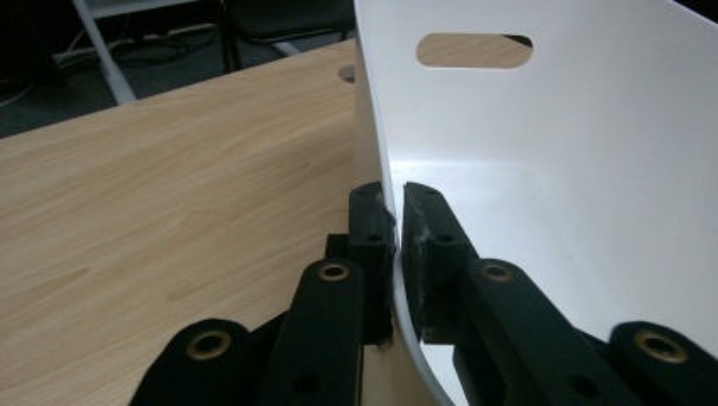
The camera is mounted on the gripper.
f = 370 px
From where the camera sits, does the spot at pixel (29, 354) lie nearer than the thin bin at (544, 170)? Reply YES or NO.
YES
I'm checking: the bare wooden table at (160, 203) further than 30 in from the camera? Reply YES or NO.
NO
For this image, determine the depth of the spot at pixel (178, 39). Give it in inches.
roughly 74.0 in
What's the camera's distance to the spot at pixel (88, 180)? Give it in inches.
roughly 11.8 in
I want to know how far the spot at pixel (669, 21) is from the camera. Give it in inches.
roughly 8.2 in
